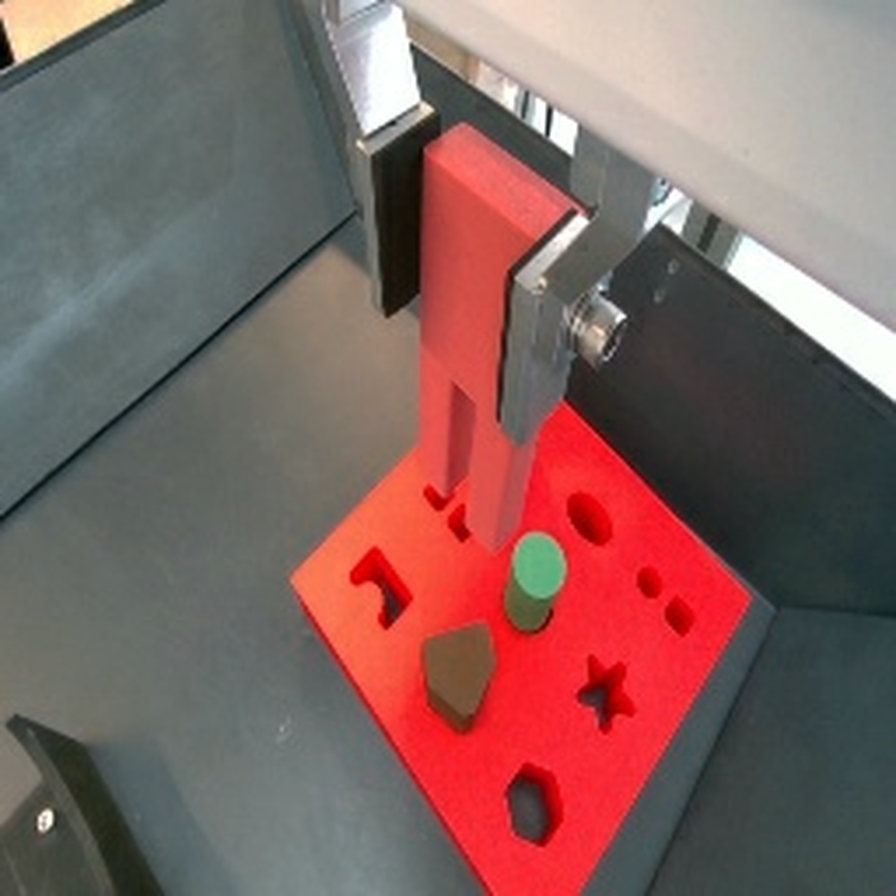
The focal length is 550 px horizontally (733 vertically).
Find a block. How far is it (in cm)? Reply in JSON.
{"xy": [460, 666], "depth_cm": 30.9}
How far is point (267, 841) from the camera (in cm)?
36.0
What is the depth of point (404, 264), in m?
0.150
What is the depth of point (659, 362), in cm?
42.5
